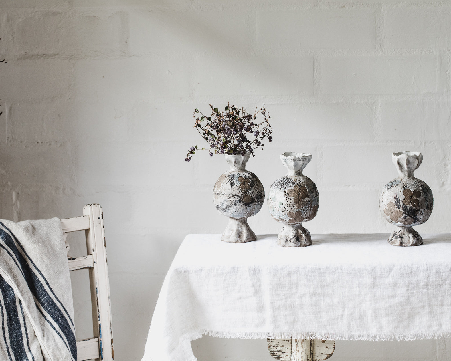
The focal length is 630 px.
For my depth test, please say which of the surface at (6, 97) and the ceramic vase near (406, 200) is the farther object.
Answer:
surface at (6, 97)
For my depth test, please say which of the surface at (209, 161) and the vase with ruffled rim near (294, 201) is the farther object.
Answer:
surface at (209, 161)
For my depth test, please say which of the dried flower arrangement and the surface at (374, 10) is the farther object.
Answer:
surface at (374, 10)
Say the depth of the surface at (95, 219). Measure in centimetres. Roughly is fine. Leave out the unit.
Answer:
120
What's the straight distance from the dried flower arrangement near (232, 130) over to the vase with ruffled rim near (294, 201)? Measure in centimetres. Roughly is fine. Leave out the unit.
Answer:
17
